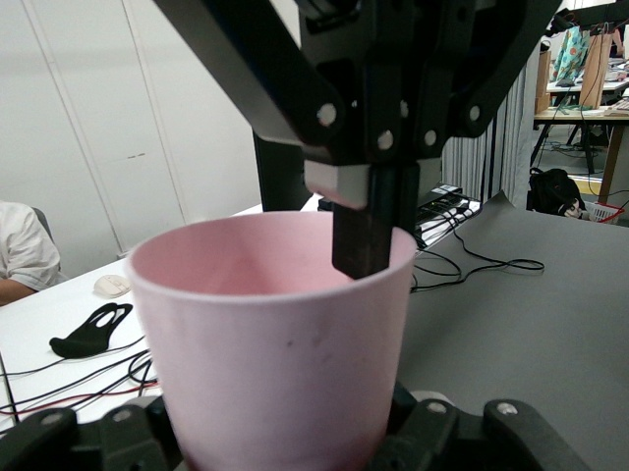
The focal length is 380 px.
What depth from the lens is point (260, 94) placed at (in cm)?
10.5

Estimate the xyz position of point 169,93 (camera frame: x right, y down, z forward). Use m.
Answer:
(-0.842, -0.832, 2.154)

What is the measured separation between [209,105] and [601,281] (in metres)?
2.206

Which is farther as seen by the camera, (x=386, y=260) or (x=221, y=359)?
(x=386, y=260)

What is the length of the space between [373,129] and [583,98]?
8.887ft

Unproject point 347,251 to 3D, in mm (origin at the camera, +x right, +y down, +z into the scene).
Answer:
(12, 5, 148)

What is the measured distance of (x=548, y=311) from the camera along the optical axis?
0.666m

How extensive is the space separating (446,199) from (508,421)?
1087 millimetres

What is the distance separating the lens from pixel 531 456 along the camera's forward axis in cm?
9.2

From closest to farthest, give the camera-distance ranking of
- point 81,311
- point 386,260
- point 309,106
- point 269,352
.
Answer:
point 269,352 → point 309,106 → point 386,260 → point 81,311

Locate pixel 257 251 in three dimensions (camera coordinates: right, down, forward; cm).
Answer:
(-2.6, 0.5, 16.3)

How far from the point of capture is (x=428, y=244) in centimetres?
95.5

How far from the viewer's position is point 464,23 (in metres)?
0.125

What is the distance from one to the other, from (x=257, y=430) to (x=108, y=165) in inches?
88.60

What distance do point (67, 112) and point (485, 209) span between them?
1.936 m

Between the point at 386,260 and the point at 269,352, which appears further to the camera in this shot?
the point at 386,260

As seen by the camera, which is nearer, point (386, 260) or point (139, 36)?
point (386, 260)

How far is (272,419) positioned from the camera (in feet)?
0.313

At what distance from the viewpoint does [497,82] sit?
0.472 ft

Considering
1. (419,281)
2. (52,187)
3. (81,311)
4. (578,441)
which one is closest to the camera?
(578,441)

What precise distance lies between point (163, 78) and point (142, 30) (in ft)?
0.811

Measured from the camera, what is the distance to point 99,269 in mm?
1081

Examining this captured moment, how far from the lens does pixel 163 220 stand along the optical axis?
2.281 meters
